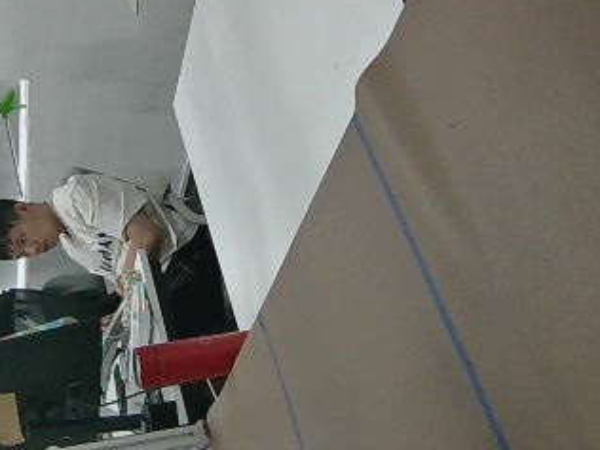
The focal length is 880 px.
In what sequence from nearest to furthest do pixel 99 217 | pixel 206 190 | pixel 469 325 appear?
pixel 469 325 → pixel 206 190 → pixel 99 217

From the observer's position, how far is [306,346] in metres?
1.028

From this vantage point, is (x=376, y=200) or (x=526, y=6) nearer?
(x=526, y=6)

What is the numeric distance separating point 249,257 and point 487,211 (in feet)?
2.794

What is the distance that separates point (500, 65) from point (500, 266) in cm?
14.6

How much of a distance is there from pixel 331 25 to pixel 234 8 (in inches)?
14.27

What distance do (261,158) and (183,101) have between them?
0.433m

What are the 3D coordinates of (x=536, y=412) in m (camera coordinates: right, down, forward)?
(0.163, 0.130, 0.653)

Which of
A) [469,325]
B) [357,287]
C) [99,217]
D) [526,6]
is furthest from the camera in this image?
[99,217]

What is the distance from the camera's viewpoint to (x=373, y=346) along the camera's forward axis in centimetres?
87.1

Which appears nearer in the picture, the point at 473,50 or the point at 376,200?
the point at 473,50

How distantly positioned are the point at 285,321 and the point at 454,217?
408 millimetres

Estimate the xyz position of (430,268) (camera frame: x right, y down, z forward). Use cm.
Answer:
(10.6, 3.5, 75.5)

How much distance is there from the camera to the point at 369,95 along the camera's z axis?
80.2 centimetres

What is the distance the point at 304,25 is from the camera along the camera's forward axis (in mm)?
1178

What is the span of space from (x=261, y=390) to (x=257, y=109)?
44.4 centimetres

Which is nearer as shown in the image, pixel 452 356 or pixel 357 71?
pixel 452 356

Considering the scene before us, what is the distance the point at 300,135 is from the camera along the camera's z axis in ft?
4.053

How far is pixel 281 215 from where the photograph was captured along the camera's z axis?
1331mm

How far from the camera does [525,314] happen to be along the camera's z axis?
2.128 feet

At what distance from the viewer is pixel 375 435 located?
0.896 meters

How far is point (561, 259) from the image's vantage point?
0.604m

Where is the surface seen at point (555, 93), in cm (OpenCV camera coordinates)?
(16.2, -8.5, 58.6)
